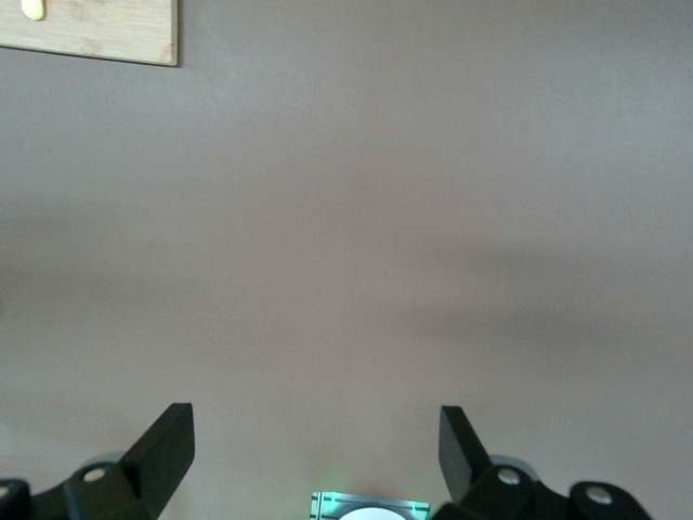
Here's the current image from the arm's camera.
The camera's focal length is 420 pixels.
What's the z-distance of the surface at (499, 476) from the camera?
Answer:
10.4 centimeters
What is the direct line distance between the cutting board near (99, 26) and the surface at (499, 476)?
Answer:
60.7 centimeters
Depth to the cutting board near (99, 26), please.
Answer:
48.9 centimeters
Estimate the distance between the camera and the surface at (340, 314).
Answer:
59.6 centimeters
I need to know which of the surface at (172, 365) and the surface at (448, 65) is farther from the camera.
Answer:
the surface at (172, 365)
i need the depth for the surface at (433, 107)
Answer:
51.3 centimeters
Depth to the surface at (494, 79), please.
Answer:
50.1 centimeters
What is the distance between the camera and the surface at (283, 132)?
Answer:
52.8 centimeters
